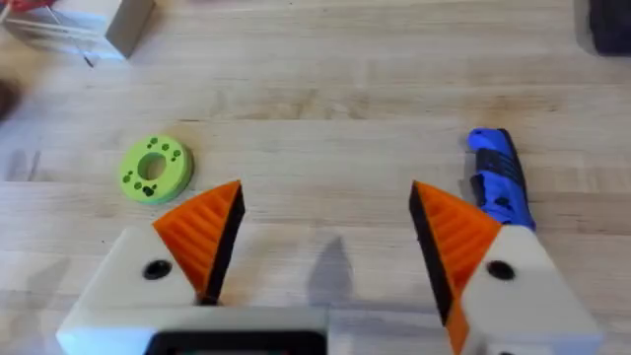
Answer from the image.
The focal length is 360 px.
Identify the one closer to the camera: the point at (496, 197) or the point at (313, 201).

the point at (496, 197)

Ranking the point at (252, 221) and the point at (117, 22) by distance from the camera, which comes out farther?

the point at (117, 22)

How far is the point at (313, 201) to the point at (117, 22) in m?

0.378 m

